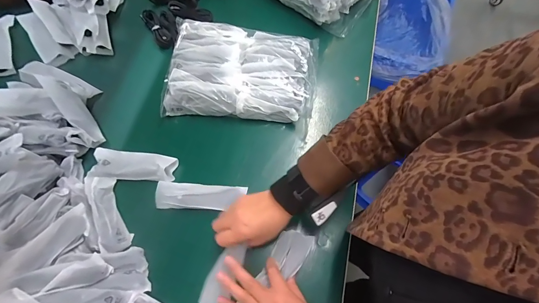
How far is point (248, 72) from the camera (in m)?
0.571
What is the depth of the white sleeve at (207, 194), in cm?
52.8
